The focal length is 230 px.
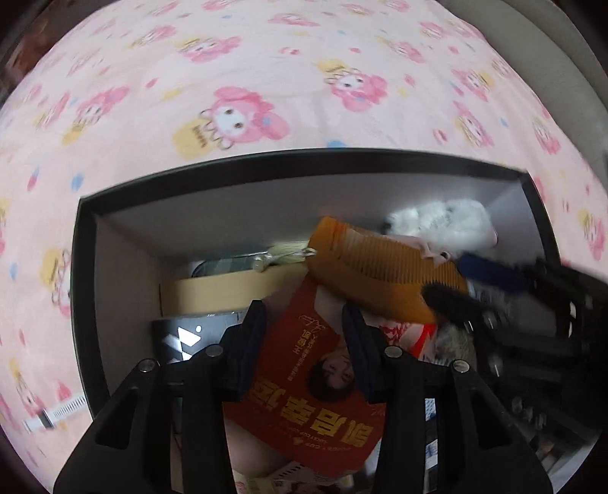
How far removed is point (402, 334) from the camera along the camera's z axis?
12.4 centimetres

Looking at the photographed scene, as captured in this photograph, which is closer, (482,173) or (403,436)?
(403,436)

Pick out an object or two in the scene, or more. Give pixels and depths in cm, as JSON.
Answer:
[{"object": "pink cartoon-print bed", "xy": [266, 76], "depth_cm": 21.3}]

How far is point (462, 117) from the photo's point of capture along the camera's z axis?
0.833 feet

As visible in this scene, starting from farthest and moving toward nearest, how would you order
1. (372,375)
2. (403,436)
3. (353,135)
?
(353,135) > (372,375) > (403,436)

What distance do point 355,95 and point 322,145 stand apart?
4.05 inches

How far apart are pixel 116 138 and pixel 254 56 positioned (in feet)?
0.638

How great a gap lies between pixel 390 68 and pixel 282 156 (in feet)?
1.059

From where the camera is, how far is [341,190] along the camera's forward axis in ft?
0.388

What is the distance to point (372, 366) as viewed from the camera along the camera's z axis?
0.080m

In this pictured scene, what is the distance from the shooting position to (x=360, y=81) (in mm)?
239

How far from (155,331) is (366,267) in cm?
15.1

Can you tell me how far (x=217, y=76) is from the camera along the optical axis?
0.663 ft

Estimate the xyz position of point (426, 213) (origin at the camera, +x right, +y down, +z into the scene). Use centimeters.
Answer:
(9.3, -2.7, 15.7)

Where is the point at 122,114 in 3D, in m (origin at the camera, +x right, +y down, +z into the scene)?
(-0.204, -0.153, 0.173)

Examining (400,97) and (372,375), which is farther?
(400,97)

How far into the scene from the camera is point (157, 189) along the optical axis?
0.269 ft

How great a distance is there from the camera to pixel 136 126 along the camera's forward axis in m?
0.173
